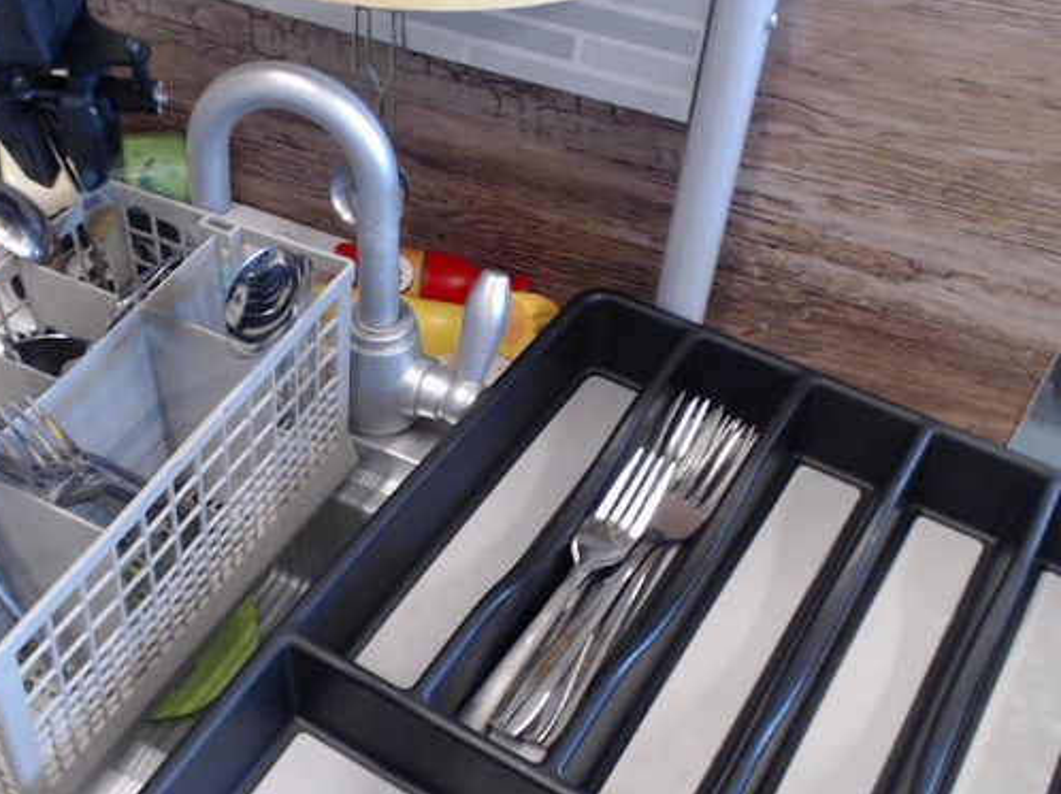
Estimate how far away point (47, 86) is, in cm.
52.3
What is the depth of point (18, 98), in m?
0.528
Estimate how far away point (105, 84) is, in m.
0.521
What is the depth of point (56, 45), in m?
0.507
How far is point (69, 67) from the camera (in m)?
0.502
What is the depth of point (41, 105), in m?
0.529
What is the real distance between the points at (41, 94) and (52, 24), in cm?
3.2
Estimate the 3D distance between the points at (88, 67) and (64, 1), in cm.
3.1
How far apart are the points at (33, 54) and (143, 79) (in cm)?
4.3
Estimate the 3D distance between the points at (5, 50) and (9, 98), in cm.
3.2
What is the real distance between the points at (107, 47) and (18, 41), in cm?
3.4
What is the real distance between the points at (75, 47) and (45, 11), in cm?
1.8
